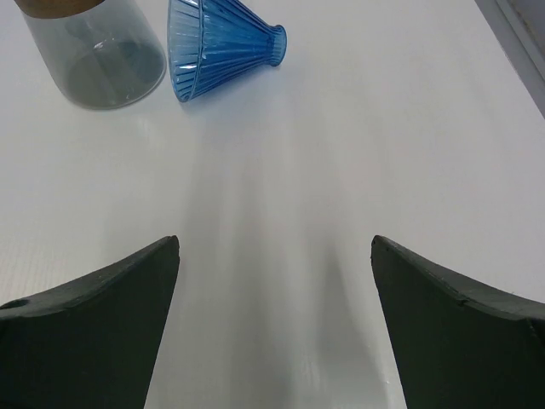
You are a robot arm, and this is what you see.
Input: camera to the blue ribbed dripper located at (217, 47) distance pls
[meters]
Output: 0.234
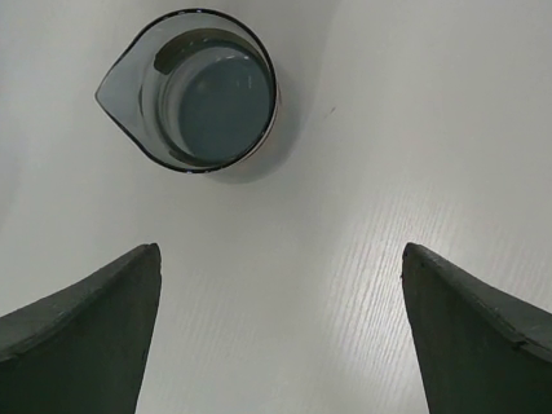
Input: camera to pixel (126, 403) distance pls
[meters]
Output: 0.119
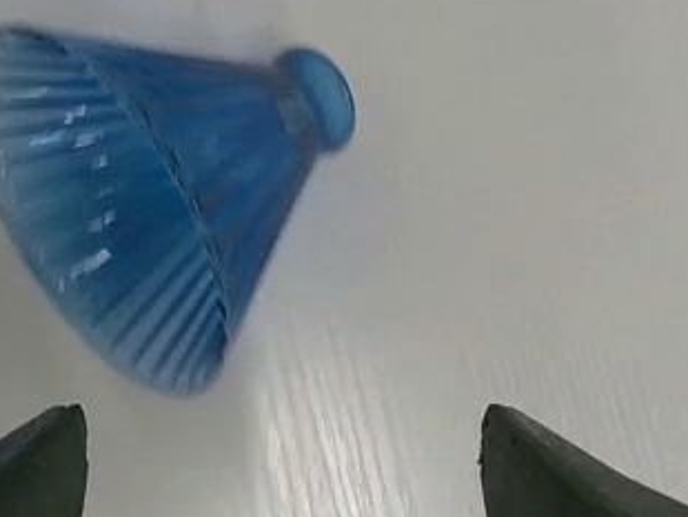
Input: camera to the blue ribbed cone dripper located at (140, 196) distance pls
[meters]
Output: 0.236
